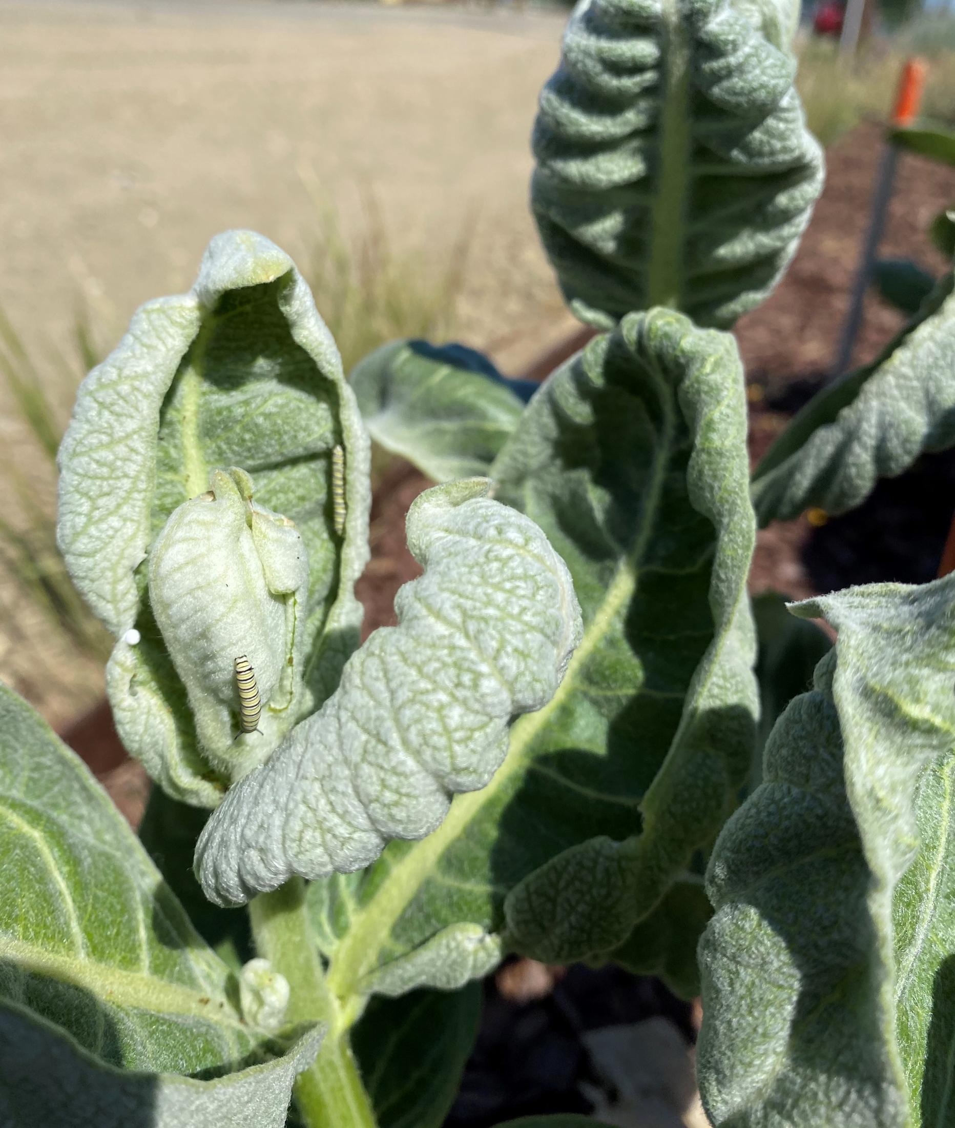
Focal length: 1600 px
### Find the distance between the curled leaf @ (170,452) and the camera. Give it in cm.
roughly 24.2 centimeters

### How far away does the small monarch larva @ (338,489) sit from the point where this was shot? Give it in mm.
roughly 249 millimeters

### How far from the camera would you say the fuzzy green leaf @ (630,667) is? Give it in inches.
roughly 10.7 inches

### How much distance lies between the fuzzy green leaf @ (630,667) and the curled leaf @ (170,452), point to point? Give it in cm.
roughly 8.6 centimeters

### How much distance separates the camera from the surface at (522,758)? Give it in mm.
roughly 279 millimeters

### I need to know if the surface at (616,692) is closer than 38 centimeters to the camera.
yep

